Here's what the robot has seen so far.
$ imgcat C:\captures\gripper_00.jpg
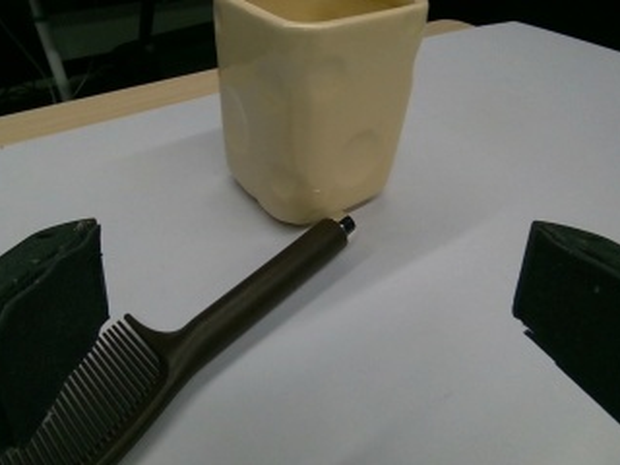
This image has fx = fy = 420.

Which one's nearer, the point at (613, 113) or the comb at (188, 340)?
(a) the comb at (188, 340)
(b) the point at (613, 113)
a
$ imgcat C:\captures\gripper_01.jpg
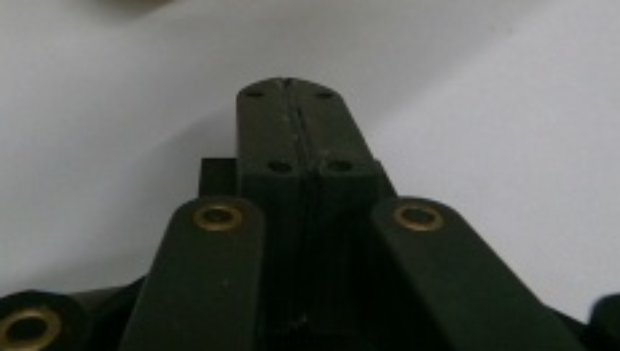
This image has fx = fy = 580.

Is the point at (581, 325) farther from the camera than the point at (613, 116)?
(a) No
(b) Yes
a
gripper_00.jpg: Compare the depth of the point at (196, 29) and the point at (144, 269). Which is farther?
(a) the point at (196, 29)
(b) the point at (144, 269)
a
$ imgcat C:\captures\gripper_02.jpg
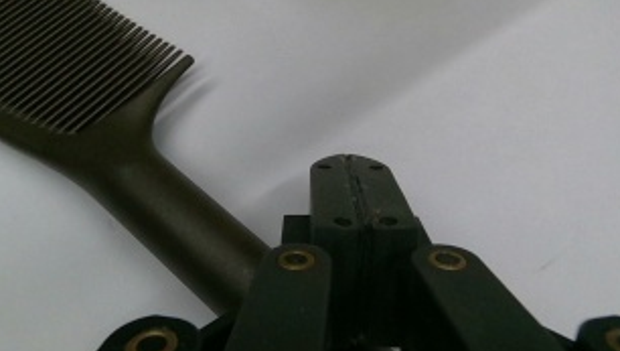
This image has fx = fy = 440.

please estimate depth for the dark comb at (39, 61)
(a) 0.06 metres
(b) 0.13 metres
b
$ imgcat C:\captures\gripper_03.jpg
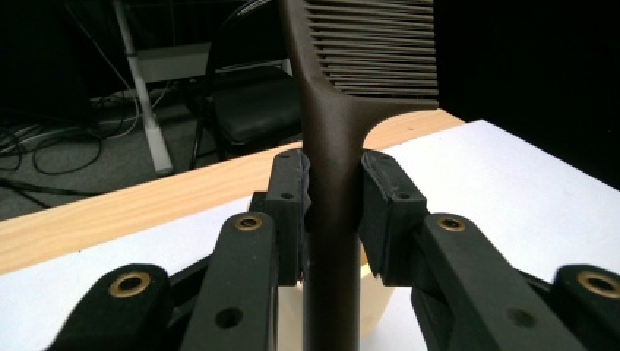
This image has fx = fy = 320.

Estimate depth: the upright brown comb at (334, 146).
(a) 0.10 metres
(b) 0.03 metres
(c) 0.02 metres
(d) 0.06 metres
a
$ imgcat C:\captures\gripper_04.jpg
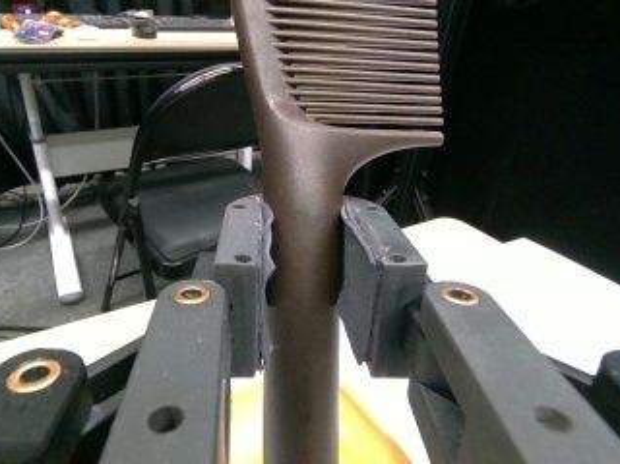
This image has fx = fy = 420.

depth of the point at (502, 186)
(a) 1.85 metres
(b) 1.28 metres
b
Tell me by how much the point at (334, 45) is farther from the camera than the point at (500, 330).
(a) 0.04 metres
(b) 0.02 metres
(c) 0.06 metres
a
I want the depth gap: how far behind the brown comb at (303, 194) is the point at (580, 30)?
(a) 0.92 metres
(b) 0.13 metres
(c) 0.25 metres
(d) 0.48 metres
a
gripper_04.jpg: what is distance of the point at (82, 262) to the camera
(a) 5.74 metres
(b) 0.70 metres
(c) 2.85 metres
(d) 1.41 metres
d
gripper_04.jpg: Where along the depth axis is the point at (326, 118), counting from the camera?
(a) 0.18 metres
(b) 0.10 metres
b
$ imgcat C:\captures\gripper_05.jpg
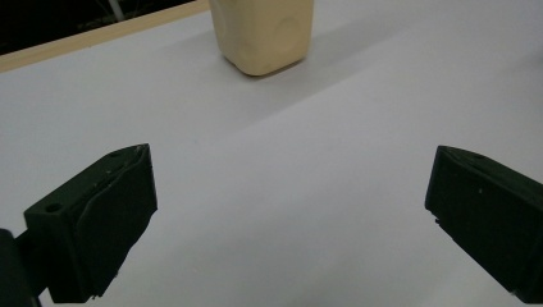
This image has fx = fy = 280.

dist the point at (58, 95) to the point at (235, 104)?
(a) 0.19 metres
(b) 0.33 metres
a
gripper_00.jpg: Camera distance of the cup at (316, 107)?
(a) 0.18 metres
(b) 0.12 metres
a
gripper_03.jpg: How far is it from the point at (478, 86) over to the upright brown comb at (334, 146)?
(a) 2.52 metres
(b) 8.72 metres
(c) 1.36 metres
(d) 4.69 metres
c
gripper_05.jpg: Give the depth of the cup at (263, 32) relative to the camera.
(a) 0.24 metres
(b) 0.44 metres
a
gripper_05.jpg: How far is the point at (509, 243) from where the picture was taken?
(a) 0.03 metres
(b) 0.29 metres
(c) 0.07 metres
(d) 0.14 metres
c
